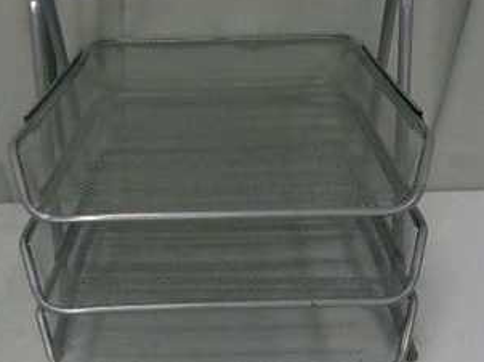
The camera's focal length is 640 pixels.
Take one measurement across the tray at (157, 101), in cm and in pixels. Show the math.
Real size ~ 25.9 cm
Opposite edges: (19, 133), (424, 123)
Size in the image = sqrt((424 - 19)**2 + (133 - 123)**2) = 405 px
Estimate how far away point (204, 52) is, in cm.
64.8
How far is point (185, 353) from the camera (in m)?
0.51
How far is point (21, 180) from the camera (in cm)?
38.5
